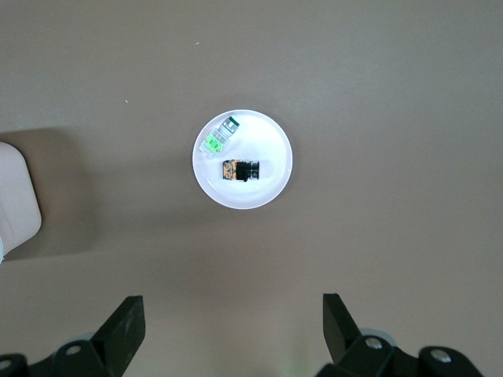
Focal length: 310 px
(1) For this frame, decide whether the end effector is aligned with the switch near column 241, row 169 to within 2 centimeters.
Solution: nope
(2) Depth to the switch near column 241, row 169, please. Report lengths in cm. A rough figure will do.
Solution: 55 centimeters
